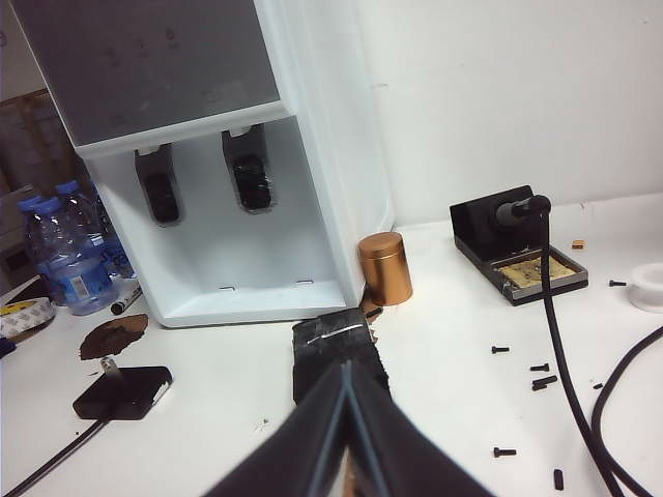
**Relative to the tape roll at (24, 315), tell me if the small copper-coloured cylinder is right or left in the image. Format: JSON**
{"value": "right"}

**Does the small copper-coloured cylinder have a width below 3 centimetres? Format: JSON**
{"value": false}

